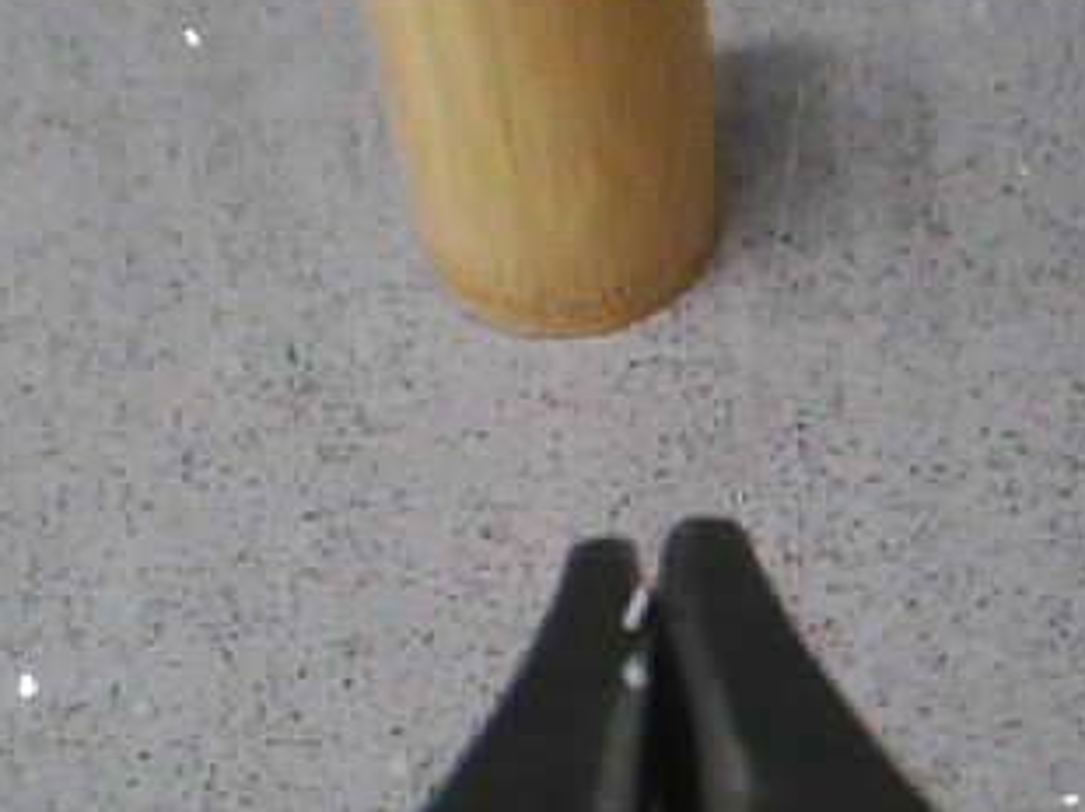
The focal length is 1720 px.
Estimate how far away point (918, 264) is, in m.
0.442
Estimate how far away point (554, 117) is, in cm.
37.4
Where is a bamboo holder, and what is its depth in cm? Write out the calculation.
Location: (537, 12)
Endpoints: (372, 41), (704, 16)
Span in pixels = √((704 − 372)² + (41 − 16)²) = 333 px
True span ≈ 7.4 cm
Distance = focal length × true span ÷ span in pixels = 1720 × 7.4 ÷ 333 = 38.2 cm
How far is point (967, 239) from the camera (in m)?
0.447
